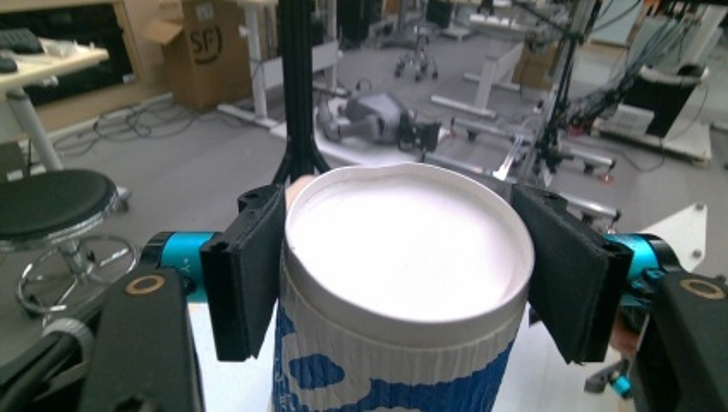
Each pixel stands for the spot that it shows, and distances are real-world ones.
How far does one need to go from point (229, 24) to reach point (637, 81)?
102.81 inches

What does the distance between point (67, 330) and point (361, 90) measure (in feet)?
9.965

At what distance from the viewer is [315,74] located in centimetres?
302.2

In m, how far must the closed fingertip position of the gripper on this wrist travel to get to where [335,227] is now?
0.024

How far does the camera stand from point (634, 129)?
8.024ft

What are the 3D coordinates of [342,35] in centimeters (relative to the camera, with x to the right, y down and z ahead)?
(-23.3, -183.1, 398.9)

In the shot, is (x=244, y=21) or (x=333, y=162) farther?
(x=244, y=21)

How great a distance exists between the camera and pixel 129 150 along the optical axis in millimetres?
1998

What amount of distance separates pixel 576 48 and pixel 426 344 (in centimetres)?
176.5

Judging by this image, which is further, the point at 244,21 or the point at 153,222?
the point at 244,21

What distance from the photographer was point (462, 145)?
2.299 metres

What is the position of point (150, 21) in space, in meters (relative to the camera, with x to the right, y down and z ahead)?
(-1.355, -1.167, 2.339)

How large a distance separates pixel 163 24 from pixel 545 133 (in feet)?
7.194

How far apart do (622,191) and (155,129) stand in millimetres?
2688

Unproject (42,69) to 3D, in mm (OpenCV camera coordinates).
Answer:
(-991, -419, 1137)

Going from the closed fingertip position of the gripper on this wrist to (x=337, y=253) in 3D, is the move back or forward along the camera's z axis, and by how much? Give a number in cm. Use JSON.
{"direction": "back", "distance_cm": 2.4}

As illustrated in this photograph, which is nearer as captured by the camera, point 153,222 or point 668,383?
point 668,383

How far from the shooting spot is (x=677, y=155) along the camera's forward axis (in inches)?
94.45

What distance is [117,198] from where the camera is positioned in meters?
1.048

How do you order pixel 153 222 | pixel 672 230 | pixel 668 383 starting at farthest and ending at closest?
pixel 153 222 → pixel 672 230 → pixel 668 383

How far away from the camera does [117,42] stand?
224.2 centimetres

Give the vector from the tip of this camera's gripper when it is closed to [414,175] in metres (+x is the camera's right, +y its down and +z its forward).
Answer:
(0.007, -0.017, 0.013)

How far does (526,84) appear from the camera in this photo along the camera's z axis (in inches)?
128.00

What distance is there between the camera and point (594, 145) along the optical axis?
245.7 cm

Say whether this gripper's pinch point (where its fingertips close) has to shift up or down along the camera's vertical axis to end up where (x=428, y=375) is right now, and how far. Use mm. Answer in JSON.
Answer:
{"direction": "down", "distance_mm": 27}

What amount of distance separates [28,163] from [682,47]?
3.812 meters

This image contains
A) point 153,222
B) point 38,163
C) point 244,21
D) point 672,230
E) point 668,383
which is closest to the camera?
point 668,383
